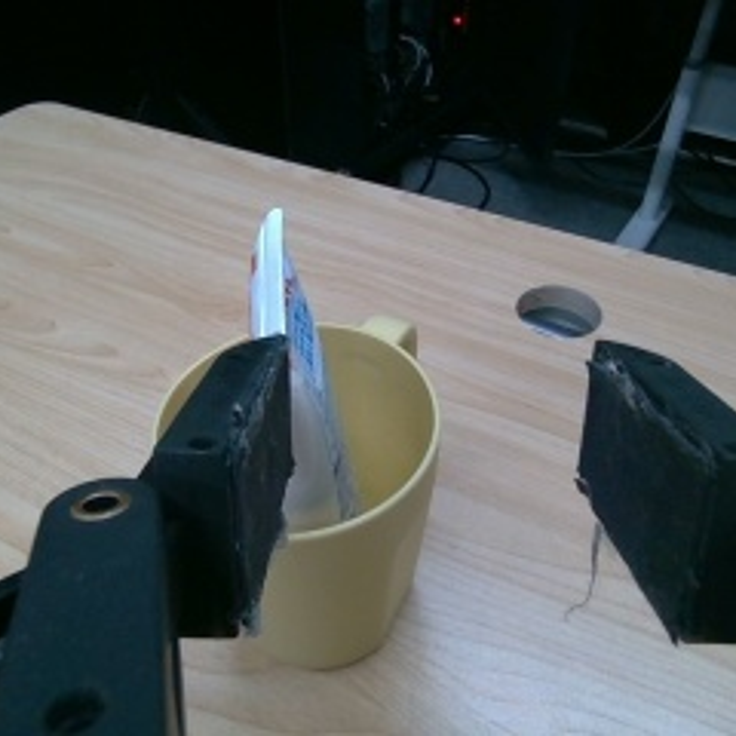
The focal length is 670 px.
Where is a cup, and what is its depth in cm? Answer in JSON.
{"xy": [345, 565], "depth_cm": 18.6}
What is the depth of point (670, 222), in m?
1.67
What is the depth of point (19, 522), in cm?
29.4
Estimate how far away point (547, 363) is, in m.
0.36
